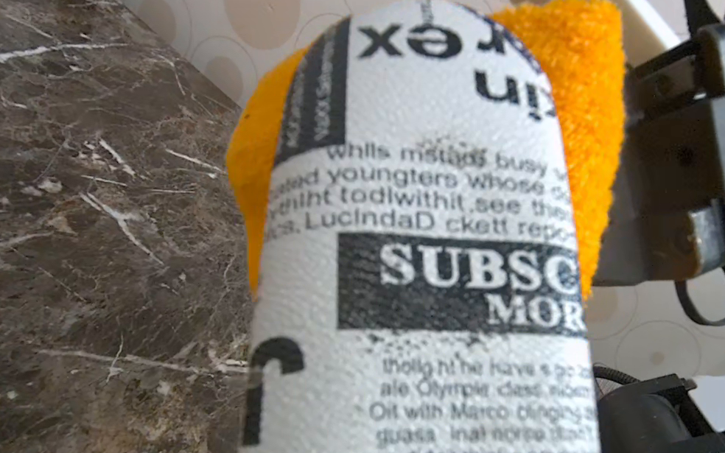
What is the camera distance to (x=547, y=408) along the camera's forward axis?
6.8 centimetres

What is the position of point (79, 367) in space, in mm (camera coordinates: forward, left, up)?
(268, 145, -70)

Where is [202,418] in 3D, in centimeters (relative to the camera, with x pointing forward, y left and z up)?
(28.3, 9.0, -10.4)

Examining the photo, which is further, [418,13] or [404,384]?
[418,13]

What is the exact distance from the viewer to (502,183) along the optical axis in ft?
0.27

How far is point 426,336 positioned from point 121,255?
31.9 centimetres

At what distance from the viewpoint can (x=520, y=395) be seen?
69 mm

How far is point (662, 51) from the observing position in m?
0.16

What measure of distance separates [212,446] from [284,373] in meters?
0.23

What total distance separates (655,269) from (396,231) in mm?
116

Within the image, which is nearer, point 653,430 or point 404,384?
point 404,384

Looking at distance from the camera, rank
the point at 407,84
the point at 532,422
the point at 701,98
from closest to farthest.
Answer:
the point at 532,422 < the point at 407,84 < the point at 701,98

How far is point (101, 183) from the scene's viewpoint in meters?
0.39

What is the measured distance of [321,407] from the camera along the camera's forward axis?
0.07m

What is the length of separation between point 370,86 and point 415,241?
29mm

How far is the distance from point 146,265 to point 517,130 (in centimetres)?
31.6

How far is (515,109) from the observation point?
3.56 inches

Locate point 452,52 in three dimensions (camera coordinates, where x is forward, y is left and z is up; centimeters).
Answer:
(9.5, -1.7, 2.9)

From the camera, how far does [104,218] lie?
0.36m

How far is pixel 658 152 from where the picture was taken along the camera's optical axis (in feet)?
0.49

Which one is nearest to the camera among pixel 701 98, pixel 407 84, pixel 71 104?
pixel 407 84

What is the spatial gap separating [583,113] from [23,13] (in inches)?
21.75

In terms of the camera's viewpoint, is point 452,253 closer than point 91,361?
Yes
